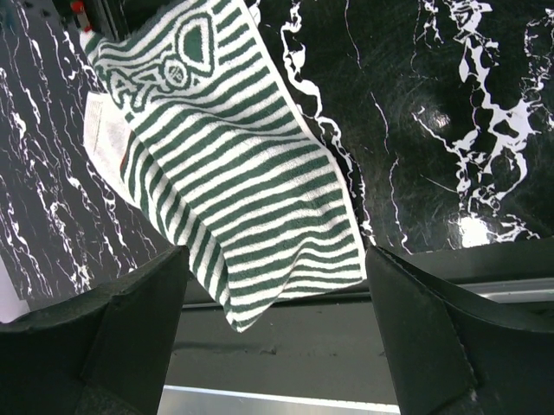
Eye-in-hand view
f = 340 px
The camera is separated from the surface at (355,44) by 28.4 cm.
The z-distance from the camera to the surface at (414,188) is 29.3 cm.
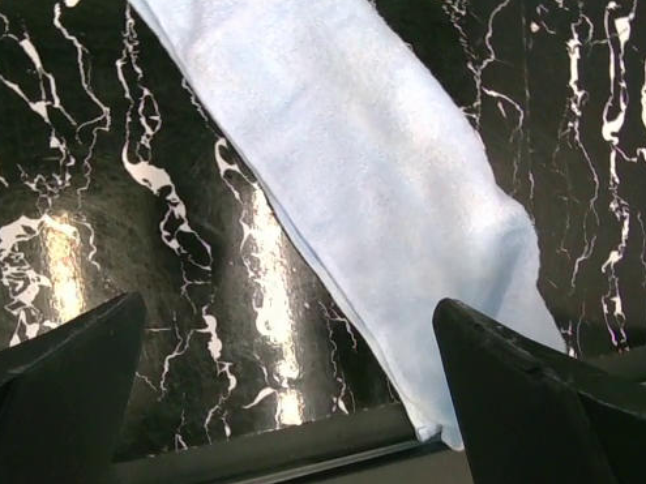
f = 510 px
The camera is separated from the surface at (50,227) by 28.6 cm.
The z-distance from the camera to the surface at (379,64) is 32.0 cm.
